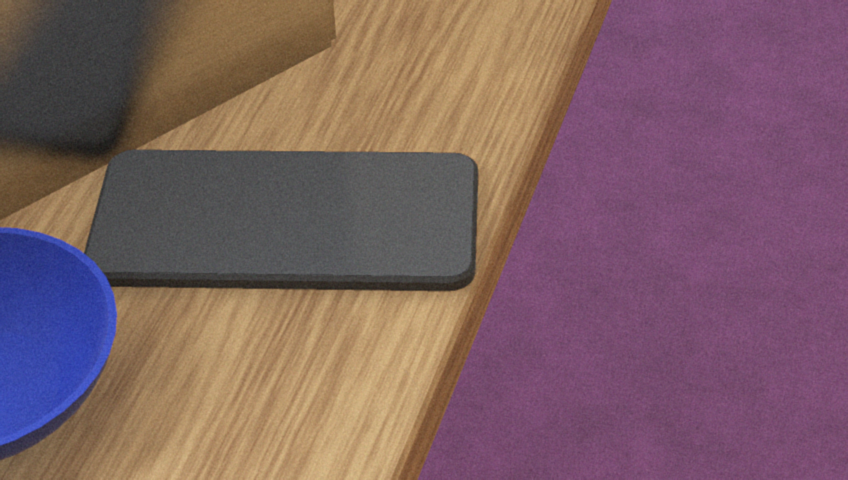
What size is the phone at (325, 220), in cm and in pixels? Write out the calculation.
True span ~ 15.8 cm
Endpoints: (93, 217), (476, 222)
Span in the image = sqrt((476 - 93)**2 + (222 - 217)**2) = 383 px
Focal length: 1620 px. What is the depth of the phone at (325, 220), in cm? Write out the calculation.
Depth = focal length * true span / span in the image = 1620 * 15.8 / 383 = 66.8 cm
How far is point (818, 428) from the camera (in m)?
1.58
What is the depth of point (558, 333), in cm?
167.5
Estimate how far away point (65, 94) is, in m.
0.67
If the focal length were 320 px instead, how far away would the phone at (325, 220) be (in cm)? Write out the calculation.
Depth = focal length * true span / span in the image = 320 * 15.8 / 383 = 13.2 cm
